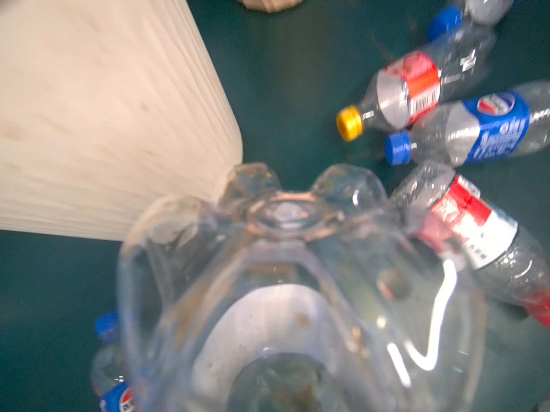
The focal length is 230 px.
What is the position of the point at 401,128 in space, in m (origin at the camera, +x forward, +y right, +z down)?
(0.238, 0.129, -0.072)

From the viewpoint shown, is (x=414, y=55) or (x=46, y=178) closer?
(x=46, y=178)

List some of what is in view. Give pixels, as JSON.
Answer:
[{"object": "clear plastic bottle", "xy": [291, 267]}]

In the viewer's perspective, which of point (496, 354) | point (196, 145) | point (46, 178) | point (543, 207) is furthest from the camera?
point (543, 207)

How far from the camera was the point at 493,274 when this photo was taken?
7.11 inches

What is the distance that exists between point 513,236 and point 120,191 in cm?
29.1

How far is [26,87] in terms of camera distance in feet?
0.282

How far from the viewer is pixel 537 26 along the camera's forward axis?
0.893 feet

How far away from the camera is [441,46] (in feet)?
0.777

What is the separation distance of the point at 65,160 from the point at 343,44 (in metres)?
0.325

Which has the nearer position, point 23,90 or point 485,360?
point 23,90

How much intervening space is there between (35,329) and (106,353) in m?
0.159

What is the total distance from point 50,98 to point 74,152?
2.9 cm

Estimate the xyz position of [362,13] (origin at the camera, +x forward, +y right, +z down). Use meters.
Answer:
(0.321, 0.115, -0.233)

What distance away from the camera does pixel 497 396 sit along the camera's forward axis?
0.196m

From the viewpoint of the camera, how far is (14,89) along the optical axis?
0.084 m

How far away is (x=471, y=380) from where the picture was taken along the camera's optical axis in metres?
0.199

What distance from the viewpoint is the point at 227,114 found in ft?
0.800
